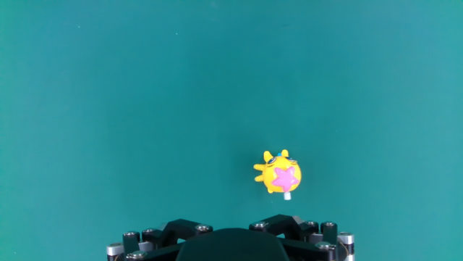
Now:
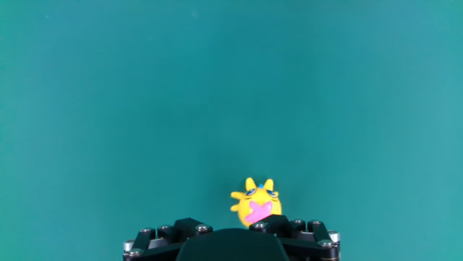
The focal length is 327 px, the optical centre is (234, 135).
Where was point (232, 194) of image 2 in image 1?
[254, 166]
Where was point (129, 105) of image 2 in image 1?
[155, 99]
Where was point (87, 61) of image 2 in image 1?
[112, 64]
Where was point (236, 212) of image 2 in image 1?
[262, 181]
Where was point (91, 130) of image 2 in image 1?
[125, 125]
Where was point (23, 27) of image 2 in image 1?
[49, 42]
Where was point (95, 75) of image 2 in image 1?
[121, 76]
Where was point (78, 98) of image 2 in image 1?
[109, 99]
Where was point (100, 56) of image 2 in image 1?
[123, 59]
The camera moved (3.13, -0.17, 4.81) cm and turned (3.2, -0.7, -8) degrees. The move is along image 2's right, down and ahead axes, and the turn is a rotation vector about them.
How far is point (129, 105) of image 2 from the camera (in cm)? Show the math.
In image 1: (155, 99)
Lens distortion: small
Corrected for the turn = (155, 99) rotated by (-3.2, 0.7, 8) degrees = (164, 107)
Shift in x = 164 − 129 = 35 px
Pixels from centre = 164 − 234 = -70 px
Depth = (focal length × move right − pixels from centre × move ahead) / shift = (327 × 3.13 − (-70) × 4.81) / 35 = (1023.51 − (-336.7)) / 35 = 1360.21 / 35 = 38.9 cm
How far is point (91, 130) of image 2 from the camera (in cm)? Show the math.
In image 1: (125, 125)
Lens distortion: small
Corrected for the turn = (125, 125) rotated by (-3.2, 0.7, 8) degrees = (131, 128)
Shift in x = 131 − 91 = 40 px
Pixels from centre = 131 − 234 = -103 px
Depth = (focal length × move right − pixels from centre × move ahead) / shift = (327 × 3.13 − (-103) × 4.81) / 40 = (1023.51 − (-495.43)) / 40 = 1518.94 / 40 = 38.0 cm
